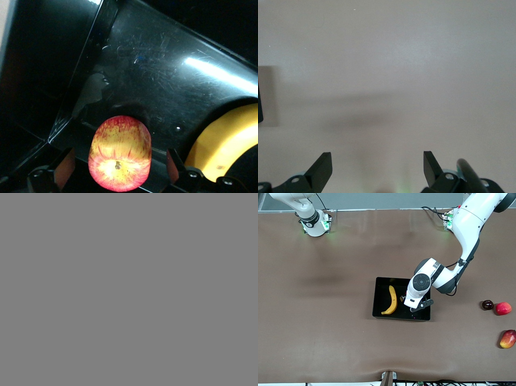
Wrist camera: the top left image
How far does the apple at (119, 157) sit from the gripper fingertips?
0.024 metres
